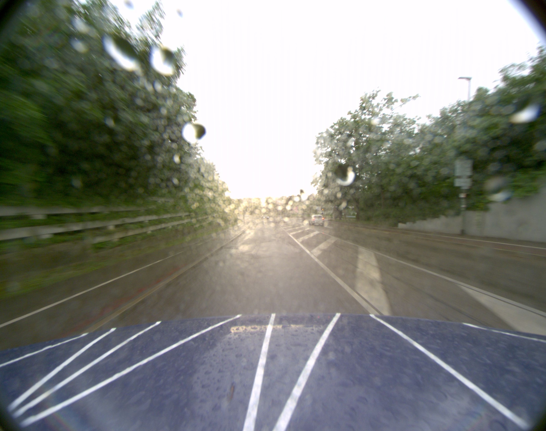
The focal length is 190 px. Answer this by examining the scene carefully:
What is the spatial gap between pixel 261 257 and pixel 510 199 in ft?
37.4

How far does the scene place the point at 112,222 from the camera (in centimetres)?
815

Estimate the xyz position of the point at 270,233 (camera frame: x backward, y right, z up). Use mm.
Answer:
(-18298, -291, -1470)

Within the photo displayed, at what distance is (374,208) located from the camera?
1083 inches

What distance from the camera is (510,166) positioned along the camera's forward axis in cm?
1045

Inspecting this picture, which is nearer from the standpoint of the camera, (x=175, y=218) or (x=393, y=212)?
(x=175, y=218)

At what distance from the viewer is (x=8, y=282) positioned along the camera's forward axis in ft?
15.4

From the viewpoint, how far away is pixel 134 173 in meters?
9.98

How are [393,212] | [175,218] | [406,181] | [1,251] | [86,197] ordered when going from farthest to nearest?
[393,212]
[175,218]
[406,181]
[86,197]
[1,251]

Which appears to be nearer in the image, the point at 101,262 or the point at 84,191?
the point at 101,262

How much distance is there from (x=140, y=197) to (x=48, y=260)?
16.3 ft

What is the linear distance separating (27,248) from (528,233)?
1735cm

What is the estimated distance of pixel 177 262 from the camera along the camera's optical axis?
6.80m

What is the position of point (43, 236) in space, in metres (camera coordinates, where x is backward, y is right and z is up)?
(-5.71, -6.86, -0.57)

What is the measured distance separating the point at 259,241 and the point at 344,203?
3318 centimetres

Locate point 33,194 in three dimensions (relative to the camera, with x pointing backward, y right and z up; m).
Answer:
(-6.05, -7.59, 0.72)

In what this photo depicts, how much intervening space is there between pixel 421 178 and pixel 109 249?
17492 mm

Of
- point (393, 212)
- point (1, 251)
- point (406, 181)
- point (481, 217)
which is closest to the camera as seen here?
point (1, 251)

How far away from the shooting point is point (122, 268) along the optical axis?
6308 mm

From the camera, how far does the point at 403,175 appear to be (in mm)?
13357

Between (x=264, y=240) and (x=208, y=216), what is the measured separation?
1085 centimetres

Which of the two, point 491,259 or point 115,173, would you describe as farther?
point 115,173

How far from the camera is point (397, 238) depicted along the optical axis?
11839 mm
